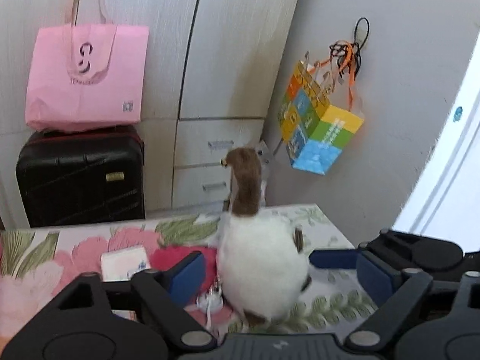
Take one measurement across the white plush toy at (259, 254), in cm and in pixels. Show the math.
True size ≈ 13.8 cm
Edges: (233, 148), (276, 319)
Apparent size = √((276 − 233)² + (319 − 148)²) = 176 px
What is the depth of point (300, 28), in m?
0.886
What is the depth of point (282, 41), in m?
0.916
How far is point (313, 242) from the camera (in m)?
0.330
